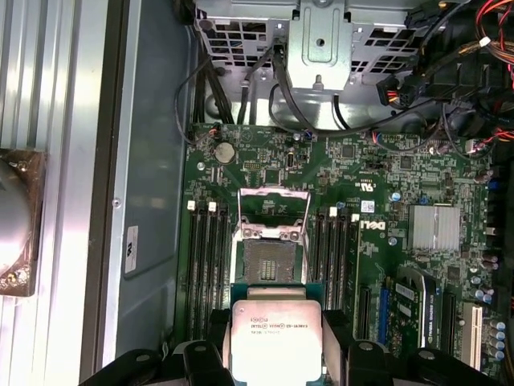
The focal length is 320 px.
How far away from the viewer does the finned heatsink sit?
=> About 302 millimetres.
Find the true width of the finned heatsink.
=> I'd put it at 46 millimetres.
